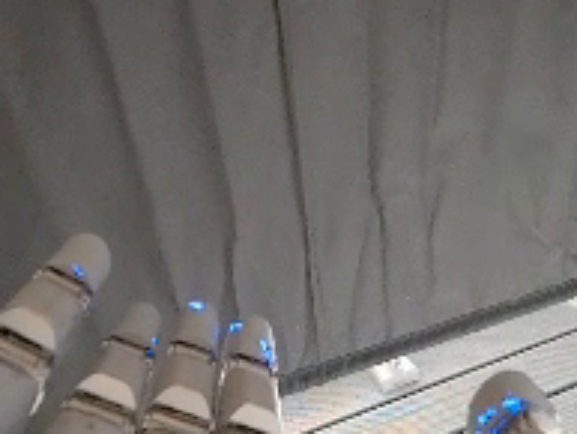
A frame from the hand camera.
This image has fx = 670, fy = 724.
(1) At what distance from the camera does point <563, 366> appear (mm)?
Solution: 1987mm
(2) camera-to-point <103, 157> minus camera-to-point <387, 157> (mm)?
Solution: -116mm
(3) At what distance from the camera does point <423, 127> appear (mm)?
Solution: 786mm
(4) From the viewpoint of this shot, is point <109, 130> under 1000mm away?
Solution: Yes
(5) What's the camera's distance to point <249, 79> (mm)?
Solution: 697mm
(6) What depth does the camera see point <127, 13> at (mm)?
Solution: 637mm
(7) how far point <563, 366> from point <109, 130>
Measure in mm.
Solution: 1731mm
